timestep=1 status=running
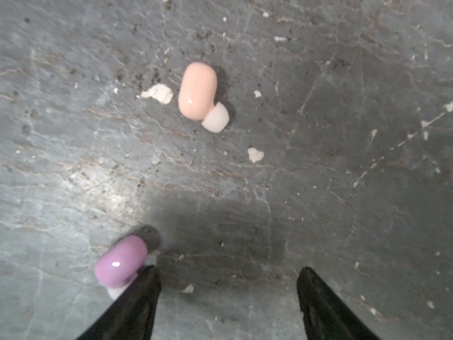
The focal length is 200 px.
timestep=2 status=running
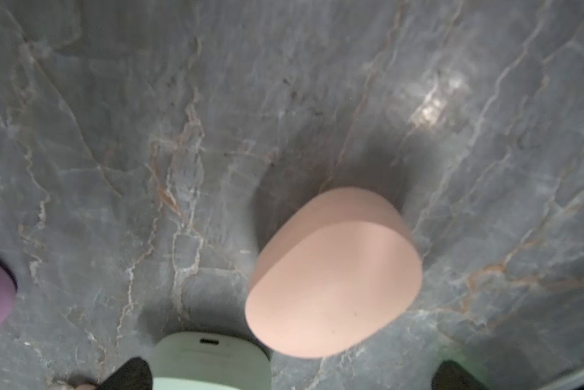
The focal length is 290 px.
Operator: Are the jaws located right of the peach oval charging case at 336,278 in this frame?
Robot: No
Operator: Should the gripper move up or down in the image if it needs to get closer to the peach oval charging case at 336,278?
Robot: Up
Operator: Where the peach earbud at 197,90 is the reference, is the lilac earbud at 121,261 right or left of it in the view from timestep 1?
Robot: Left
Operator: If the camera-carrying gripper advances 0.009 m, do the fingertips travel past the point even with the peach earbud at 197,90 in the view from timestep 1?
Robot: No
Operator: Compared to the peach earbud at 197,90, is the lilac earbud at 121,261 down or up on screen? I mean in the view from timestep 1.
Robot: Down
